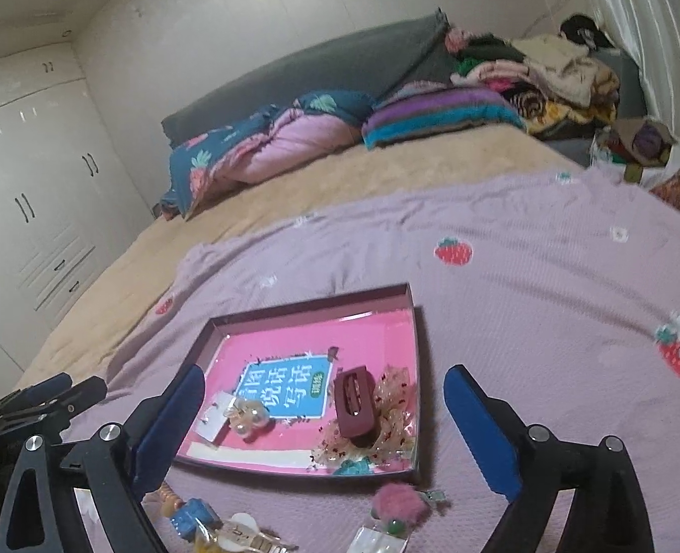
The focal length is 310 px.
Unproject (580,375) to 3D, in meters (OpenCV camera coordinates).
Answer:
(0.231, 0.092, 0.217)

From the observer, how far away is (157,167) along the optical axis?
2306 millimetres

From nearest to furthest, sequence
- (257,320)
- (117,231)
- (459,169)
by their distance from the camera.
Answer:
(257,320) → (459,169) → (117,231)

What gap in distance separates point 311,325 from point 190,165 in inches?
46.55

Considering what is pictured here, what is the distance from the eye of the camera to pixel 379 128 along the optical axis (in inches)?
42.35

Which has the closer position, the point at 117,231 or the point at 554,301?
the point at 554,301

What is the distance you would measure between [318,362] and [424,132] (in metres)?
0.988

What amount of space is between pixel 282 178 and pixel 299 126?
24.9cm

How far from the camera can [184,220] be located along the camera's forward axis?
1341 millimetres

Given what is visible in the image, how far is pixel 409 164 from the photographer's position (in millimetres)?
846

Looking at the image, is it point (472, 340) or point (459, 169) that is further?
point (459, 169)

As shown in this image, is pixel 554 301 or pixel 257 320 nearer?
pixel 554 301

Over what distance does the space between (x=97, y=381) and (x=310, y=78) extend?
6.735 feet

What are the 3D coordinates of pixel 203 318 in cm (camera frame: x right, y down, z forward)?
(-24.0, 7.3, 50.5)

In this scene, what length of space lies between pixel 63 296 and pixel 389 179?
7.678 feet

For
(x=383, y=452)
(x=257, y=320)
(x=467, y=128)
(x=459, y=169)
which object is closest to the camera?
(x=383, y=452)

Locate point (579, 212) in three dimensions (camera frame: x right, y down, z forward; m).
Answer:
(0.404, -0.109, 0.396)

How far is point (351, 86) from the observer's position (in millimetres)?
1690

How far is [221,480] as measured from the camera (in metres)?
0.253

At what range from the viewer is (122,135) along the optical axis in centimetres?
211.7

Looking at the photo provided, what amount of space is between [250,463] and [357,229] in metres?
0.450

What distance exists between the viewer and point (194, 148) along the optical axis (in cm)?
125.8

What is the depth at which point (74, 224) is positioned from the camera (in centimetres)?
175.4
